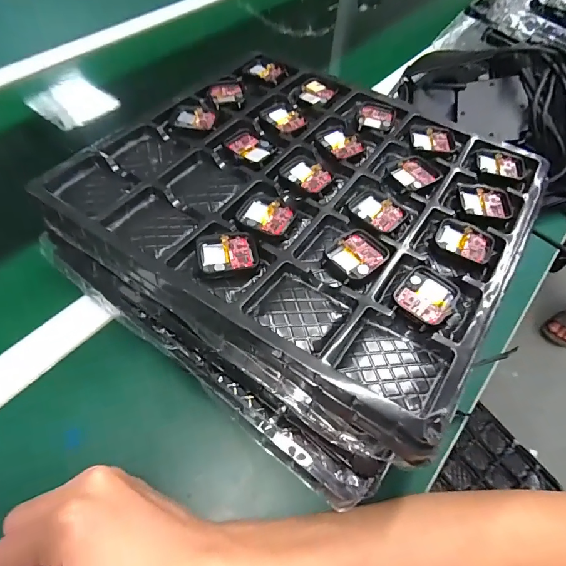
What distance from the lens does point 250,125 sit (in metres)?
0.380

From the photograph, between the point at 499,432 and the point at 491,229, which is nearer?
the point at 491,229

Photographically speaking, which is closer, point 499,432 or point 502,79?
point 502,79

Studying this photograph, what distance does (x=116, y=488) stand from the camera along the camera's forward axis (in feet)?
0.744

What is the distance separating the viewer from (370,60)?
1281 mm

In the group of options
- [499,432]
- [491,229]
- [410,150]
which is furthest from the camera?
[499,432]

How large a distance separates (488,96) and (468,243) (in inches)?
10.54

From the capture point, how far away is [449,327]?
0.273 metres

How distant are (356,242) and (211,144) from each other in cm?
16.4

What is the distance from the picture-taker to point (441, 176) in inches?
14.07

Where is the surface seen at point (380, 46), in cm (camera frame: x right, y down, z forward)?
(30.4, -74.0, 124.5)

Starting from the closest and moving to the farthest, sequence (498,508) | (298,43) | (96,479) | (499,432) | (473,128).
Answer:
1. (96,479)
2. (498,508)
3. (473,128)
4. (499,432)
5. (298,43)

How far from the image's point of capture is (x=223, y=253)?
288 millimetres

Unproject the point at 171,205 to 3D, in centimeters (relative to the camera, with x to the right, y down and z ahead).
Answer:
(-9.0, -6.3, 32.2)

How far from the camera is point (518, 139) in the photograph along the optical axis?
0.458m

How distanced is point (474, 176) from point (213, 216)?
0.762 feet

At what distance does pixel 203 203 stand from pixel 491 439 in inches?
34.95

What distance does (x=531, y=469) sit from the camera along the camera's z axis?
85.9cm

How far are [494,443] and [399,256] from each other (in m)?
0.811

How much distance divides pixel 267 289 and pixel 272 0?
3.728 feet

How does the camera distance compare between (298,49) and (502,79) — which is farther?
(298,49)

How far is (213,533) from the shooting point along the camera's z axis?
0.236 metres

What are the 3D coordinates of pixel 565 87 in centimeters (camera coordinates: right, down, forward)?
(32.1, -22.2, 45.3)
